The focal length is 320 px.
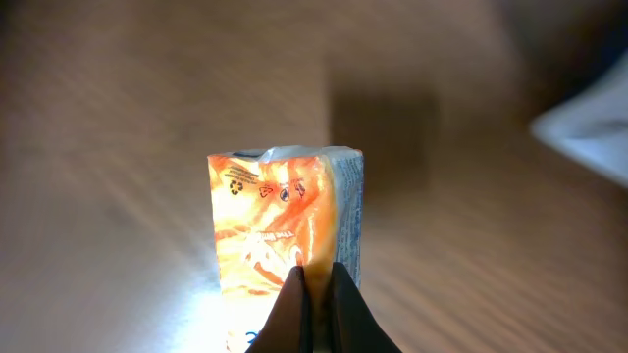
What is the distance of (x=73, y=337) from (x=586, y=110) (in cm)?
33.9

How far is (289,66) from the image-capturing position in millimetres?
195

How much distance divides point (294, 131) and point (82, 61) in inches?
6.19

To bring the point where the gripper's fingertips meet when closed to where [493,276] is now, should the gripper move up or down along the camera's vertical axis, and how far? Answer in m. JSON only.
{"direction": "down", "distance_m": 0.022}

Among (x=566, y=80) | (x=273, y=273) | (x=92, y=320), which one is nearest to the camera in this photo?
(x=273, y=273)

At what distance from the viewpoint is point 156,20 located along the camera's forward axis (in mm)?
208

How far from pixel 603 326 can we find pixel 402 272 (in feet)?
0.353

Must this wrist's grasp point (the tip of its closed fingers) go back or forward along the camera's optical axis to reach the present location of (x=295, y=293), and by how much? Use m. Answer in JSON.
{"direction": "back", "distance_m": 0.021}

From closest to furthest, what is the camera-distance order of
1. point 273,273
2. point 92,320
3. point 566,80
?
point 273,273 < point 566,80 < point 92,320

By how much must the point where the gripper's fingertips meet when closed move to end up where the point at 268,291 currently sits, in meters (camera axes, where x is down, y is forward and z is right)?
(0.002, 0.007, -0.013)

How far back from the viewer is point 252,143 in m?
0.199

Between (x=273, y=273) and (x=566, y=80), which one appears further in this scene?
(x=566, y=80)

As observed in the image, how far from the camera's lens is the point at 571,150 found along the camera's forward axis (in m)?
0.169

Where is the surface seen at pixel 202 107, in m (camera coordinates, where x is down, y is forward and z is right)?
(-0.043, 0.204, -0.069)

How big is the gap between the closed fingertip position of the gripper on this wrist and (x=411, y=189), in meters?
0.110

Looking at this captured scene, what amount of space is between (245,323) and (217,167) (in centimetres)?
5.4

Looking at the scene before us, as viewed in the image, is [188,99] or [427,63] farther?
[188,99]

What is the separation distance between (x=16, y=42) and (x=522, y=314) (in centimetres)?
37.3

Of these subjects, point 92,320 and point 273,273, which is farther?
point 92,320

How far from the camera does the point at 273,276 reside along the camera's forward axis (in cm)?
9.9

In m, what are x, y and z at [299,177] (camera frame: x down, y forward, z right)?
(0.001, 0.087, -0.003)

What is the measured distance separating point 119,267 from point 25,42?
0.172m

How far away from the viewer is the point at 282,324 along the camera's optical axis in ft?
0.203

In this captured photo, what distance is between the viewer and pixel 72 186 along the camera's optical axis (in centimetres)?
21.8

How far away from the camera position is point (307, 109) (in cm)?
19.4

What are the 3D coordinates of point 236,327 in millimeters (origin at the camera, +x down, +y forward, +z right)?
(53, 110, -26)

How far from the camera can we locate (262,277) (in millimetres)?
101
